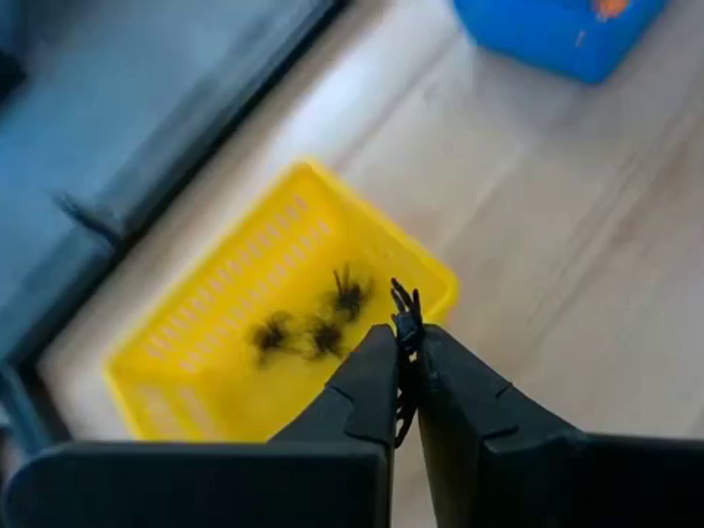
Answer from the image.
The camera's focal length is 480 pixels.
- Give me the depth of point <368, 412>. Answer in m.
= 0.065
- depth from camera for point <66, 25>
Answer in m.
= 2.038
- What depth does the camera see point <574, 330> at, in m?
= 0.220
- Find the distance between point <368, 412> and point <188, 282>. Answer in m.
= 0.200
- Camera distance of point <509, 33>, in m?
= 0.262
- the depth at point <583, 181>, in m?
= 0.245
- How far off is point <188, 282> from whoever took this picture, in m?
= 0.246
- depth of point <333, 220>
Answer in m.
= 0.273
